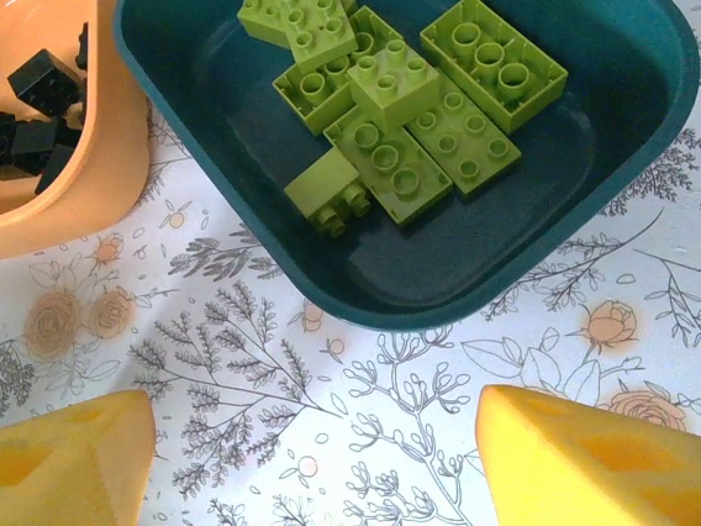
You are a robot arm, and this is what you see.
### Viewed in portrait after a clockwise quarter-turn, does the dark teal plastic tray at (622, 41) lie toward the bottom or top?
bottom

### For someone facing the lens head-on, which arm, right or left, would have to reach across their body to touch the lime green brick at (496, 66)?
right

